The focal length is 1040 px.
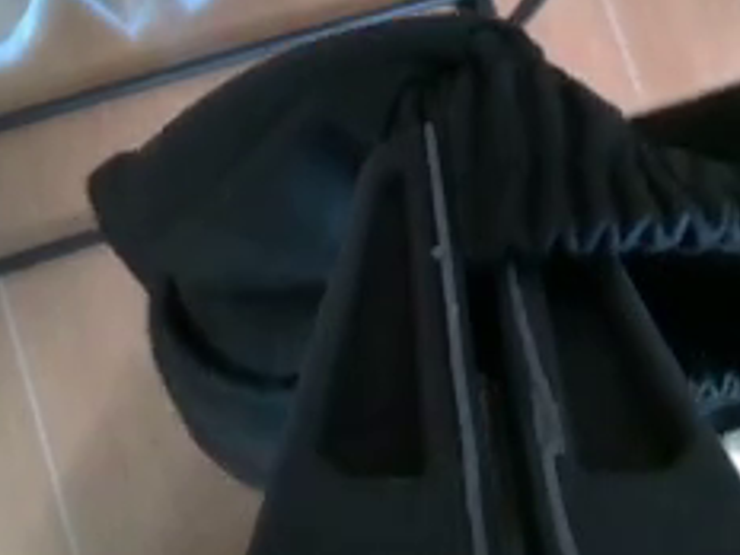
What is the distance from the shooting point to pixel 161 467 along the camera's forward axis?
122.9 cm

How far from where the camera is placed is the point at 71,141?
1.26 meters

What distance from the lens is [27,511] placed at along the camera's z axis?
120.1cm

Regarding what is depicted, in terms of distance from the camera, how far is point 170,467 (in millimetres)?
1230
